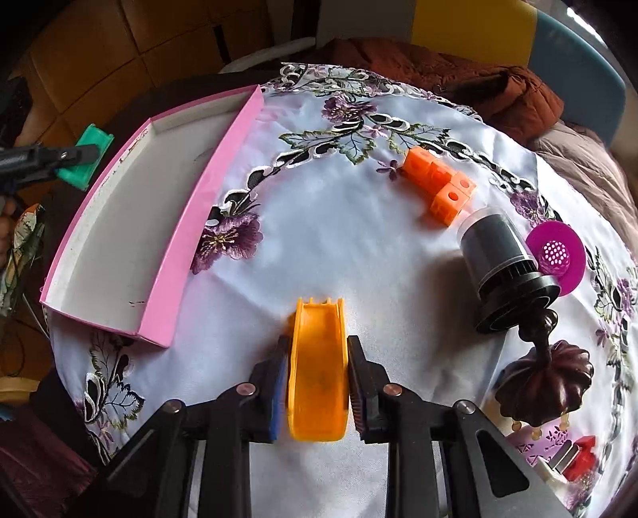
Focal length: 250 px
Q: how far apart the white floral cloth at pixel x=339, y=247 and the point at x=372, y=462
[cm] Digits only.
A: 12.6
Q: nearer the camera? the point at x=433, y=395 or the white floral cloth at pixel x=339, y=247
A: point at x=433, y=395
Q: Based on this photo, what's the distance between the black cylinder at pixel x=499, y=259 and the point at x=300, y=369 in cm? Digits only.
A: 11.4
